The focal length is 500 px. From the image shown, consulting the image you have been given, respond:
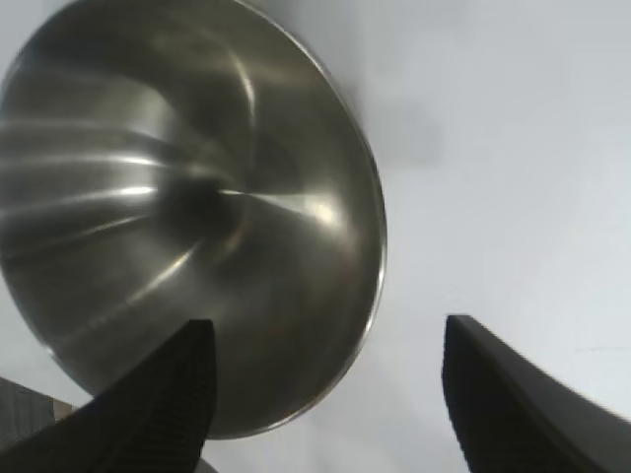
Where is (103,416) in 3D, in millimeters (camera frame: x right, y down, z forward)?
(-33, 29, 78)

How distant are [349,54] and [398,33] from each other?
0.083 feet

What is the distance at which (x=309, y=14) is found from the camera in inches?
9.94

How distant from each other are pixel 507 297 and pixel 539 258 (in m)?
0.02

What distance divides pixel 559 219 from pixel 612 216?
21mm

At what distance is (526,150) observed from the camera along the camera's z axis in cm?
23.3

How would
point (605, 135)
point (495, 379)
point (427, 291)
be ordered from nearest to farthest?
1. point (495, 379)
2. point (605, 135)
3. point (427, 291)

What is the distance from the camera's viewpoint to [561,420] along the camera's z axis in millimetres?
75

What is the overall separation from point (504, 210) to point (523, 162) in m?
0.02

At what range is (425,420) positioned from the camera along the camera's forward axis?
268 mm

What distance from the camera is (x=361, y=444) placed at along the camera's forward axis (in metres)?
0.28

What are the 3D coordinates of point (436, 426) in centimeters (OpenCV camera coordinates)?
(6.1, 10.5, 26.6)

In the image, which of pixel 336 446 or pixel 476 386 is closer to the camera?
pixel 476 386

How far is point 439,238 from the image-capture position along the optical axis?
251 millimetres

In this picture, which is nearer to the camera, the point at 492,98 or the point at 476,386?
the point at 476,386

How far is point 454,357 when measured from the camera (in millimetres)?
112

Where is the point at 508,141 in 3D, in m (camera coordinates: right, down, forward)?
(0.087, -0.039, 0.234)

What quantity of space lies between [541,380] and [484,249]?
162mm

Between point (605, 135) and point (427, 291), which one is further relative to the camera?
point (427, 291)

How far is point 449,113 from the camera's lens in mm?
240

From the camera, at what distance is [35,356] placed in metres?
0.32

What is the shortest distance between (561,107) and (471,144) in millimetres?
40

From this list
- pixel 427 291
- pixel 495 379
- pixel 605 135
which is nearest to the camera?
pixel 495 379
